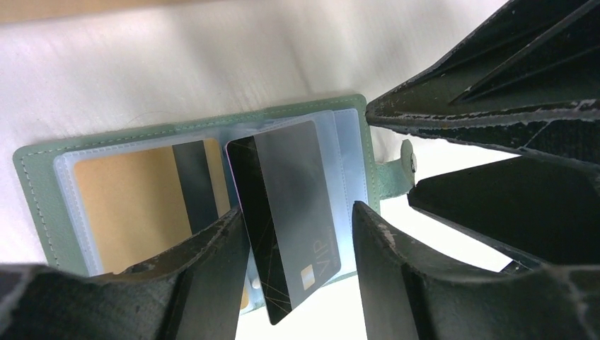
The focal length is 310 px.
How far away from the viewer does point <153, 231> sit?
14.2 centimetres.
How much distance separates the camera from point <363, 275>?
11.9 centimetres.
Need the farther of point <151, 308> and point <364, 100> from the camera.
Point <364, 100>.
